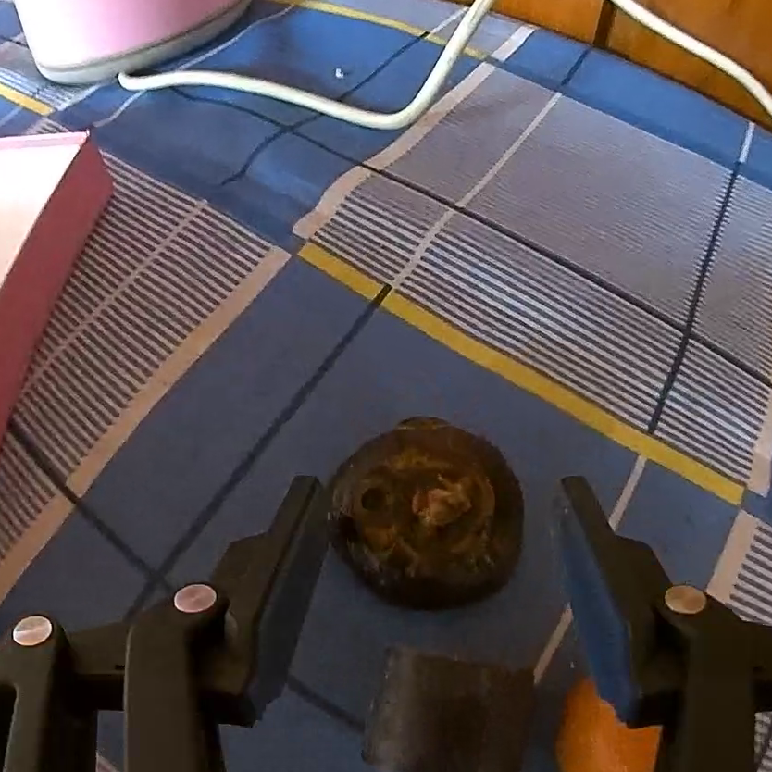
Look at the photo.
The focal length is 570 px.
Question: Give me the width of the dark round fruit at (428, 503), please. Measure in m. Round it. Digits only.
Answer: 0.04

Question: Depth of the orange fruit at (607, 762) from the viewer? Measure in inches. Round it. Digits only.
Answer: 4

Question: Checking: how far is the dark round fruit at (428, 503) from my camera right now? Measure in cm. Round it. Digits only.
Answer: 12

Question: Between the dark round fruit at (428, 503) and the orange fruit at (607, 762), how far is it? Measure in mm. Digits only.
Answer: 72

